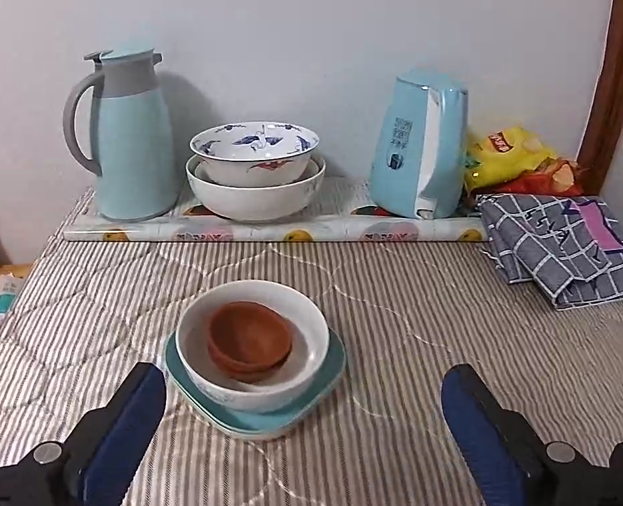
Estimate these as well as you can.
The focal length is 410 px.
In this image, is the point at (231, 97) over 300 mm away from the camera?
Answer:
yes
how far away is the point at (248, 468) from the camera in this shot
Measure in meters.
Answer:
That's 0.297 m.
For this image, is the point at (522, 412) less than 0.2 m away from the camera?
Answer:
no
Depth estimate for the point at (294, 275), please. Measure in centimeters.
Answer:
Its depth is about 49.3 cm.
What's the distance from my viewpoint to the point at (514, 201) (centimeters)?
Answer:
54.2 cm, roughly.
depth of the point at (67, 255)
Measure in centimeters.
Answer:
Around 49.2 cm.
